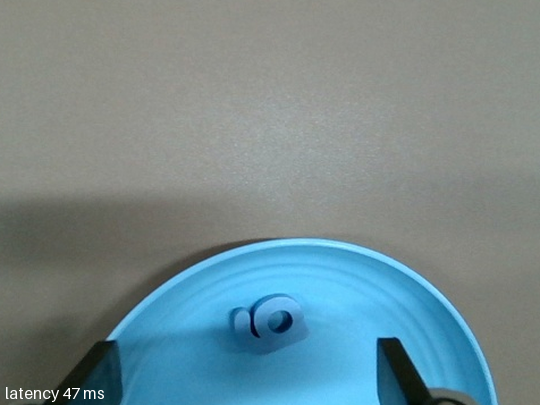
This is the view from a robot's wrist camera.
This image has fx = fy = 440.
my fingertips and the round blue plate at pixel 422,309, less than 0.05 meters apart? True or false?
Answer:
False
